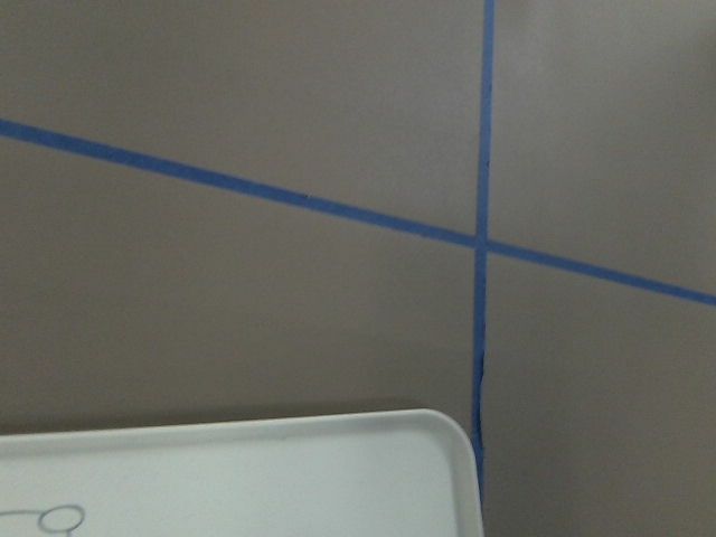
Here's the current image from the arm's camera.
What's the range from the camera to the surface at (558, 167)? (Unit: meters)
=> Depth: 0.427m.
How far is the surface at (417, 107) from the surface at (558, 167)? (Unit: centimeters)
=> Just about 13.1cm.
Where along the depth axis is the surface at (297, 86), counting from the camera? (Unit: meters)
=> Maybe 0.355m.
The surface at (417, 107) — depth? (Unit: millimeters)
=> Roughly 388mm from the viewpoint.
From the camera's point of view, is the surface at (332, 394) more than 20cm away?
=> Yes.
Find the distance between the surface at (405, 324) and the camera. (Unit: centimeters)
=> Approximately 34.3cm.
